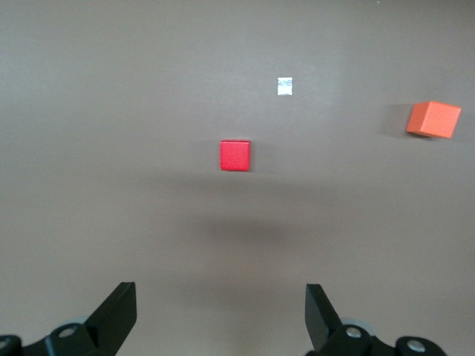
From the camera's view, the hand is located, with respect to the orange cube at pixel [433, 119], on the left.
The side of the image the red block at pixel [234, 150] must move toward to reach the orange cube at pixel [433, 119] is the right.
